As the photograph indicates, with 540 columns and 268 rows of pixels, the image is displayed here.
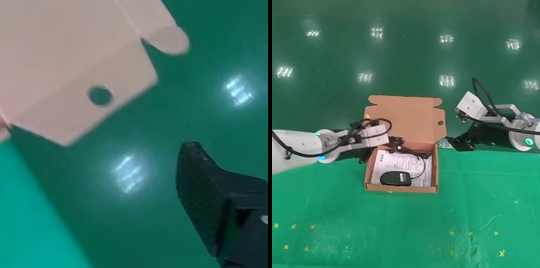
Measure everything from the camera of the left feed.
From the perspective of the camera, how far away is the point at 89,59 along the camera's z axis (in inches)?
16.18

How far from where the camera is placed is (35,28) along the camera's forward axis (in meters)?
0.392

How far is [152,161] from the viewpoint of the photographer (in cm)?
50.9

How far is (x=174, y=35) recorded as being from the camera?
1.604 ft

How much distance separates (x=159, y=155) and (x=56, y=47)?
192 mm

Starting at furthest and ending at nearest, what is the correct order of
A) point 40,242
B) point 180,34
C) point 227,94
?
point 227,94
point 180,34
point 40,242

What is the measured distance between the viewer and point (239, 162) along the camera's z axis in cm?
59.0

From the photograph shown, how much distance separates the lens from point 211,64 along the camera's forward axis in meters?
0.603

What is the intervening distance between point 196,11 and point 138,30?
0.182m

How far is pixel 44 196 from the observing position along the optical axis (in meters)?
0.417

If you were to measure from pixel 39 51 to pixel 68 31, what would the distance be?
0.130ft

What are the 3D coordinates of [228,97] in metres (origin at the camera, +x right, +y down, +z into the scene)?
(0.120, -0.048, 0.605)

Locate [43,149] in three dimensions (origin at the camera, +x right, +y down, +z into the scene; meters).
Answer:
(-0.094, 0.016, 0.431)

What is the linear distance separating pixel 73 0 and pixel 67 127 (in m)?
0.137

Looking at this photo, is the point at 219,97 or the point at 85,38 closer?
the point at 85,38

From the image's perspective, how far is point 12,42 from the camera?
376 mm

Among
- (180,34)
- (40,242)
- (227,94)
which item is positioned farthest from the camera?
(227,94)

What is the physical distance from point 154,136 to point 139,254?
14.0cm

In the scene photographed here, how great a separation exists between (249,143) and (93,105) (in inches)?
11.14

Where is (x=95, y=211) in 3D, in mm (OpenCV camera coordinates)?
(-41, 82, 447)

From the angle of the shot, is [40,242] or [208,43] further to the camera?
[208,43]

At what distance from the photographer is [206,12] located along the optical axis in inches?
24.28
